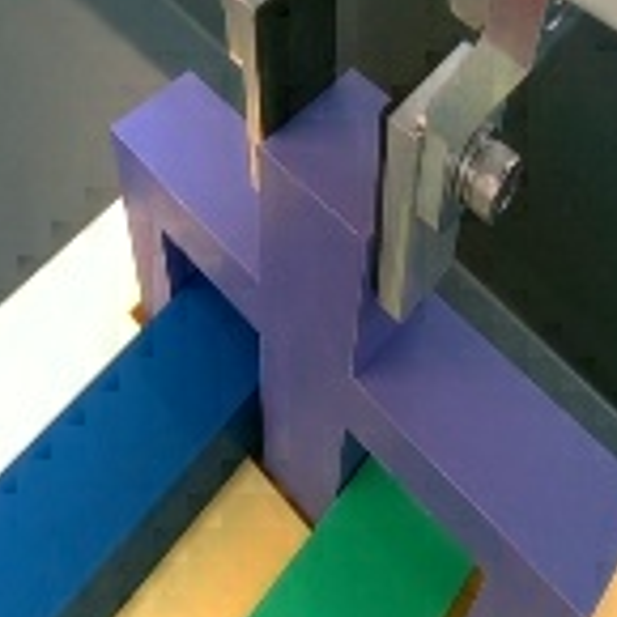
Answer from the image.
Input: Would point (299, 2) be more than 0.07 m from the camera in this shot?
[A] Yes
[B] No
Output: [A]
Input: Next, the distance between point (299, 2) and point (104, 453).
[A] 0.371 m
[B] 0.109 m
[C] 0.201 m
Output: [B]
Input: Out of point (95, 470) and point (436, 427), which is closer in?
[A] point (436, 427)
[B] point (95, 470)
Output: [A]
Input: Point (568, 53) is how far from the camera?
[A] 0.251 m
[B] 0.129 m
Output: [A]
Input: Depth of point (440, 453) from the viewer?
[A] 0.153 m
[B] 0.086 m
Output: [A]
Input: How much distance lies between point (436, 427) and point (95, 470), point to point?
[A] 0.096 m
[B] 0.185 m
Output: [A]
Input: the camera and point (104, 453) more than 0.4 m apart?
[A] No
[B] Yes
Output: [A]
Input: Point (10, 368) is how far from point (440, 453)?
[A] 0.087 m
[B] 0.156 m
Output: [B]
